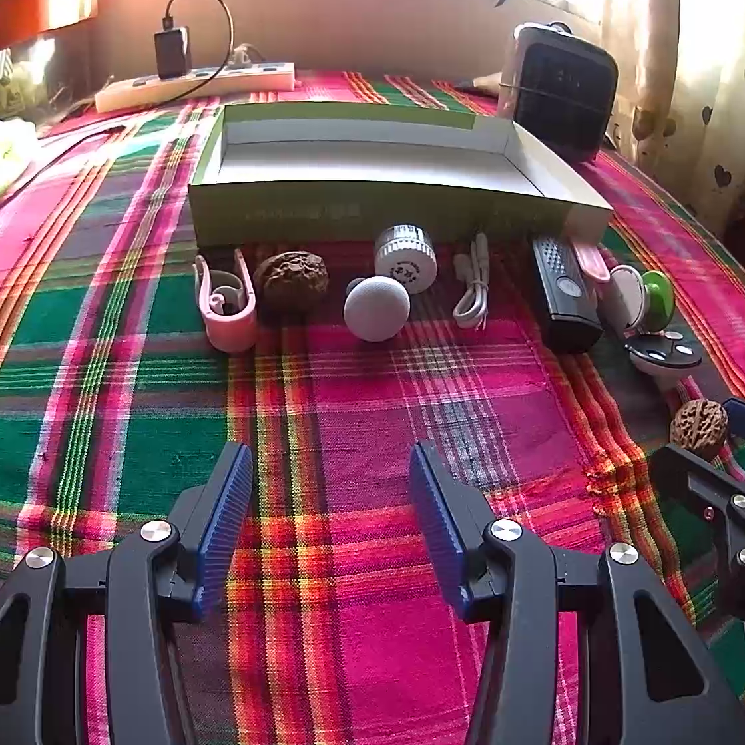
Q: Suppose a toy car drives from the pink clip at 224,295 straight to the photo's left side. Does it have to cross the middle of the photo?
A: no
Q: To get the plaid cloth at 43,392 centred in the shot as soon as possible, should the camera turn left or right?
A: left
